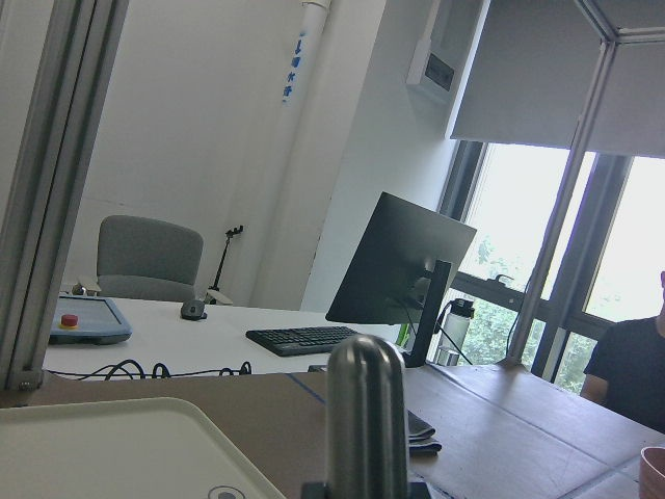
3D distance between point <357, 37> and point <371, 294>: 1.72 m
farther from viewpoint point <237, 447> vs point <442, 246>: Point <442, 246>
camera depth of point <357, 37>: 2.42 m
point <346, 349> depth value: 0.13 m
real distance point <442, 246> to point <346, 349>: 1.23 m
